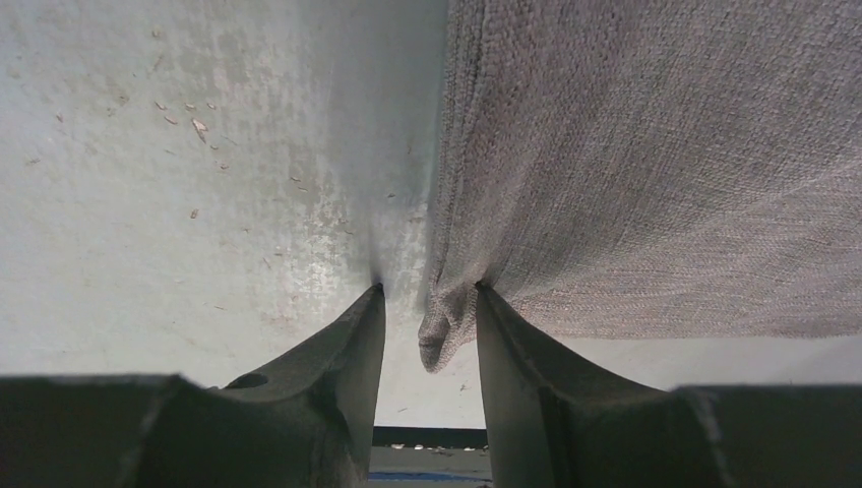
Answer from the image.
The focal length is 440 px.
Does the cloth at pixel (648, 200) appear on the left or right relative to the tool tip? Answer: right
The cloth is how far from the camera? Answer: about 11.6 centimeters
